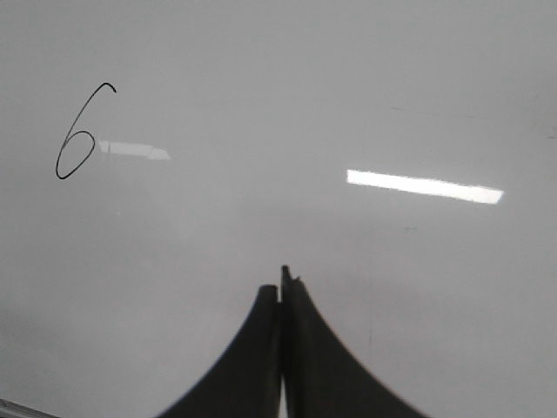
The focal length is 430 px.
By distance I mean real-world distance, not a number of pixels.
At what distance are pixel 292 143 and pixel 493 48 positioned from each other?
17.6 cm

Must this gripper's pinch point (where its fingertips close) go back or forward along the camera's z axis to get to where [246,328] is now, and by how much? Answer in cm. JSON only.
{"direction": "back", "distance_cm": 2.8}

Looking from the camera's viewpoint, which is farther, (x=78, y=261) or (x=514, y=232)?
(x=78, y=261)

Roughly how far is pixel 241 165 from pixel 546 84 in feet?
0.834

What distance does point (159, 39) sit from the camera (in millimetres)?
414

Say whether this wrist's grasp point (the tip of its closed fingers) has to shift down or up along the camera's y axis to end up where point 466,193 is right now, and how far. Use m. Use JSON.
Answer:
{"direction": "up", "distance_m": 0.036}

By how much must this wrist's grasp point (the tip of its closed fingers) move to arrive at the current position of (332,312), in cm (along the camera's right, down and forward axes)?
(4.6, 6.6, 25.4)

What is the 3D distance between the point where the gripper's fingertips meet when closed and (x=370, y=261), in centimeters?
26.1

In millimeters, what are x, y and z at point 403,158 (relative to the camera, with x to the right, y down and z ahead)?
(106, -34, 358)

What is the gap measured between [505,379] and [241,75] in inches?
13.21

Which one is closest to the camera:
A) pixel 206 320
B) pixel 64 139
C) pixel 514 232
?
pixel 514 232

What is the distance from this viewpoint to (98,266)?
0.426 metres

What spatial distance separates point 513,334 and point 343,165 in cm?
18.9

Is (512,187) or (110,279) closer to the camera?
(512,187)

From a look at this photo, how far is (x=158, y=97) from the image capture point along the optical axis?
414mm

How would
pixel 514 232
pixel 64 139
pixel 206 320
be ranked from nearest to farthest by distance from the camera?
pixel 514 232
pixel 206 320
pixel 64 139

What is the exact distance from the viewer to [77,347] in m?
0.428

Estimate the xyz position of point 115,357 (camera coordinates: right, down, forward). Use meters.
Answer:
(-0.155, 0.153, 0.418)

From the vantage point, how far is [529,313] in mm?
337

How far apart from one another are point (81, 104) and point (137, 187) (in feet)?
0.350

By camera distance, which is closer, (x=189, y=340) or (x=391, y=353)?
(x=391, y=353)

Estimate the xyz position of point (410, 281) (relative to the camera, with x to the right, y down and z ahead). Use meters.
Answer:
(0.112, 0.069, 0.357)

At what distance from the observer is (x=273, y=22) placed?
38.5cm

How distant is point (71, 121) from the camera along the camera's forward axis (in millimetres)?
439

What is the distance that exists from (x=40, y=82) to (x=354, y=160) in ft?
1.097

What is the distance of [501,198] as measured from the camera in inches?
13.48

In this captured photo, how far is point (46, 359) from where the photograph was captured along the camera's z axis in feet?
1.429
